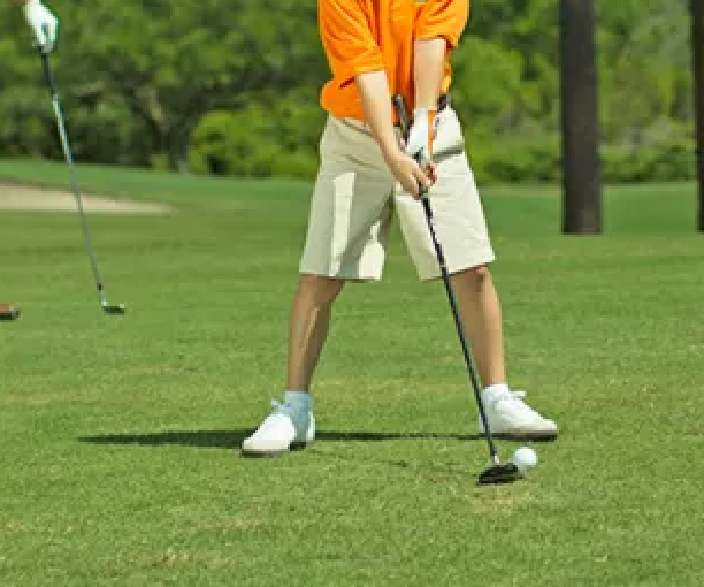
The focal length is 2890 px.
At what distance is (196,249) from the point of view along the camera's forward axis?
20.9 m

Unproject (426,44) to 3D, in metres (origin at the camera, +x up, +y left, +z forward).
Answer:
(0.68, -0.20, 7.87)

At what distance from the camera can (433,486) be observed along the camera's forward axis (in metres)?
7.36

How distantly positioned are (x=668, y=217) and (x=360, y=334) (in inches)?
1115

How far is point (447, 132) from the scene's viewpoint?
816 cm

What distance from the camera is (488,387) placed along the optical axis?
8.25 metres

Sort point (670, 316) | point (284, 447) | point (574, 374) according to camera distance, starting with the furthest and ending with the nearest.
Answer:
1. point (670, 316)
2. point (574, 374)
3. point (284, 447)

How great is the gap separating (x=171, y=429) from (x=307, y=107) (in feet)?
229

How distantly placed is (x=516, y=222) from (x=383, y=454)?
30.5 m

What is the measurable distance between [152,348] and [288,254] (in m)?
8.07

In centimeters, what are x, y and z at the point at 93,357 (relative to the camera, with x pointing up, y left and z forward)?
(-25, 99, 1114)

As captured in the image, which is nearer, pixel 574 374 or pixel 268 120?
pixel 574 374

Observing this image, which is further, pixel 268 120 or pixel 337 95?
pixel 268 120

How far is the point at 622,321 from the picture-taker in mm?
11917

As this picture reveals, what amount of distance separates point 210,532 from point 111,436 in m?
1.91

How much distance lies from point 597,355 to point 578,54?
18063 millimetres

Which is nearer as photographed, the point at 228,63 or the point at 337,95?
the point at 337,95

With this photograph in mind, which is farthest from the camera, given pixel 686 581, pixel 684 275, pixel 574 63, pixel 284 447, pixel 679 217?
pixel 679 217

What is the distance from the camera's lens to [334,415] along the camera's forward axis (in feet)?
29.6

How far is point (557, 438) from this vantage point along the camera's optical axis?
26.9ft

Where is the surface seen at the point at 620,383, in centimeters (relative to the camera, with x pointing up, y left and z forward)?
(-30, -89, 960)

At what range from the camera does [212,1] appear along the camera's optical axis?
79.7 m

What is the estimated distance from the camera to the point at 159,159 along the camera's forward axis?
78.2m
